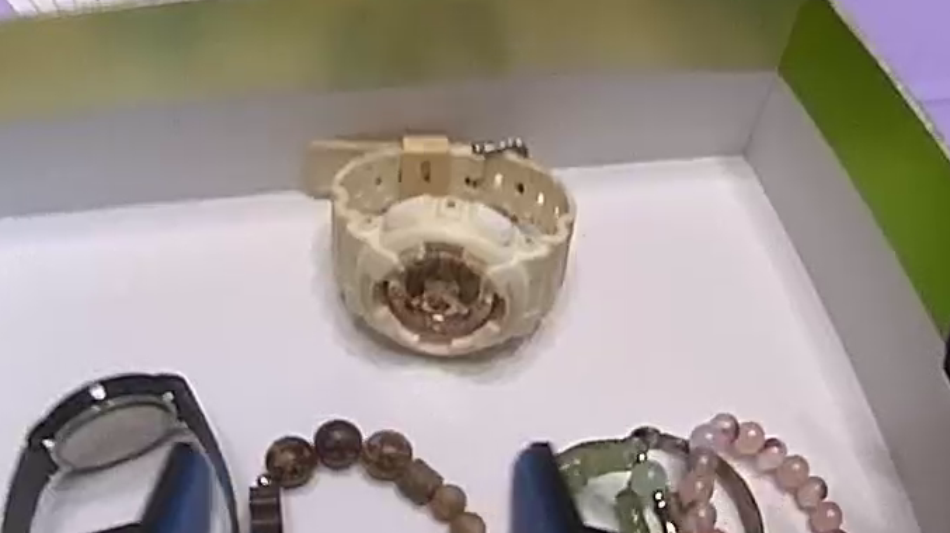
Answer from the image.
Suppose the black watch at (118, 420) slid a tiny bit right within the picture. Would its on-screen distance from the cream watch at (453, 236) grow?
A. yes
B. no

B

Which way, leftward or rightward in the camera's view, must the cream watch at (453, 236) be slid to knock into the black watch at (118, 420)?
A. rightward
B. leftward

B

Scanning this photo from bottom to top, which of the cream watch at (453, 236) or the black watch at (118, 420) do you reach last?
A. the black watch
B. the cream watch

B

